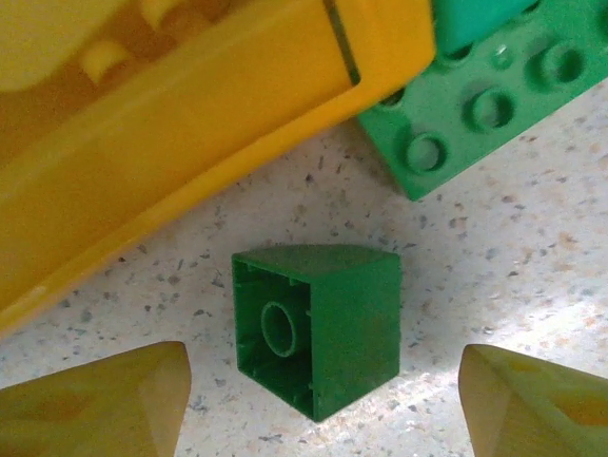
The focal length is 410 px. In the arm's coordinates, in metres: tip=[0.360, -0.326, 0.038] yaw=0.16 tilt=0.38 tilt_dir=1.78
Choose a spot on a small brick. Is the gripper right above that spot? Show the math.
Small brick: pixel (317, 325)
Spot straight below the gripper: (322, 365)
Gap right in the image ≈ -0.001 m
Gap up in the image ≈ 0.012 m
Image right, in the arm's axes = (cos(yaw), sin(yaw)) = (cos(0.16), sin(0.16)) = (0.987, 0.159)
Image up, in the arm's axes = (-sin(yaw), cos(yaw)) = (-0.159, 0.987)
Move = gap right * image right + gap up * image up = -0.001 * (0.987, 0.159) + 0.012 * (-0.159, 0.987) = (-0.003, 0.012) m
New position = tip + move = (0.360, -0.326) + (-0.003, 0.012) = (0.357, -0.314) m
Length of the move = sqrt((-0.003)^2 + 0.012^2) = 0.012 m
Lined up (within 0.02 m)? 0.012 < 0.02, so yes
